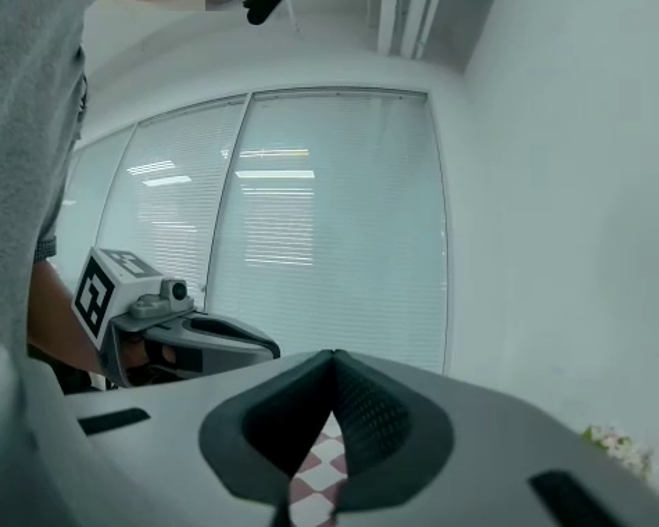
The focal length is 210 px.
**Need depth of the spot at pixel column 172, row 352 from the camera.
[A] 122 mm
[B] 26 mm
[C] 56 mm
[D] 266 mm**
A

**Report the depth value at the spot at pixel column 475, row 149.
[A] 239 mm
[B] 449 mm
[C] 845 mm
[D] 127 mm**
C

**Quick one: depth of the spot at pixel column 422, row 185?
[A] 7541 mm
[B] 3665 mm
[C] 1781 mm
[D] 866 mm**
D

**What distance separates the spot at pixel column 365, row 242 from the camera?
[A] 854 mm
[B] 434 mm**
A

**What is the Euclidean distance between the spot at pixel column 285, row 276 and the spot at pixel column 207, row 261?
[A] 197 mm
[B] 101 mm
[C] 383 mm
[D] 745 mm**
C

